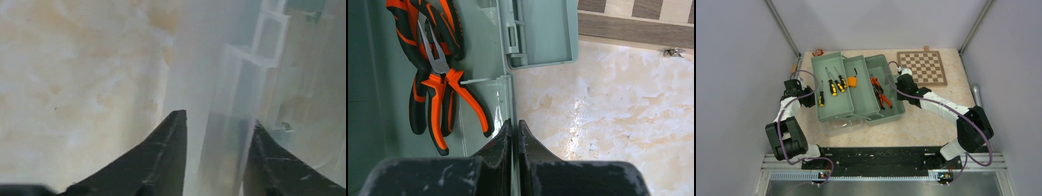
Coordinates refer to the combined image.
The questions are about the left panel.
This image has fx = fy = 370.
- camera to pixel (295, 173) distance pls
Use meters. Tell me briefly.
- Seen from the camera, pixel (295, 173) lies at a depth of 0.085 m.
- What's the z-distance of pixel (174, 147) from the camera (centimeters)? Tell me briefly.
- Looking through the camera, pixel (174, 147) is about 11.4 cm away.
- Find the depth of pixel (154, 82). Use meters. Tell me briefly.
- The range from the camera to pixel (154, 82) is 0.212 m.
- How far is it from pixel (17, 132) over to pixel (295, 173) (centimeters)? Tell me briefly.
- The actual distance between pixel (17, 132) and pixel (295, 173) is close to 15.2 cm.
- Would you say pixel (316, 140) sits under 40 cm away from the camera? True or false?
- True
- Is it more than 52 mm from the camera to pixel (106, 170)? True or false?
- True
